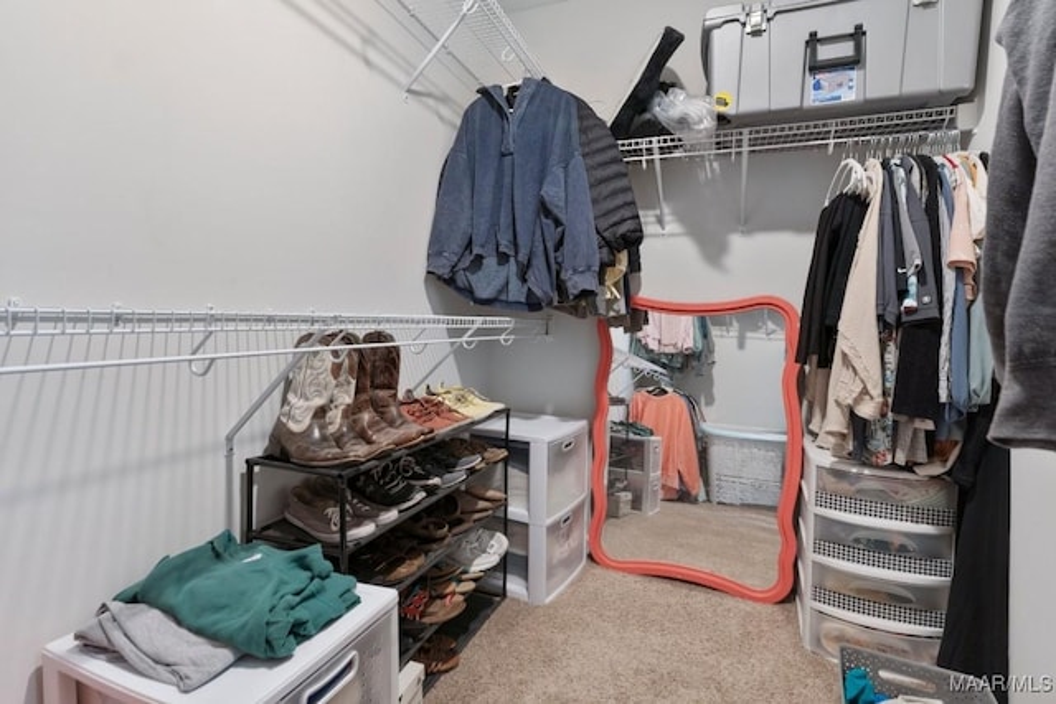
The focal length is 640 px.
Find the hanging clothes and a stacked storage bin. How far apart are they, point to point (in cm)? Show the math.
Hanging clothes: at (515, 203), depth ≈ 194.9 cm
Stacked storage bin: at (873, 558), depth ≈ 177.4 cm
Difference across the image ≈ 142.9 cm
Depth difference = 194.9 − 177.4 = 17.5 cm
Distance = √(difference across the image² + depth difference²) = √(142.9² + 17.5²) = 144.0 cm
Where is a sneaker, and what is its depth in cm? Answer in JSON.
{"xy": [350, 500], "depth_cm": 148.1}
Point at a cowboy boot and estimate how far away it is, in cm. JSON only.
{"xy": [306, 413], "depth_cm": 142.4}
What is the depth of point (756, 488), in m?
2.211
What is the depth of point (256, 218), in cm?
145.4
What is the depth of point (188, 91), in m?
1.306
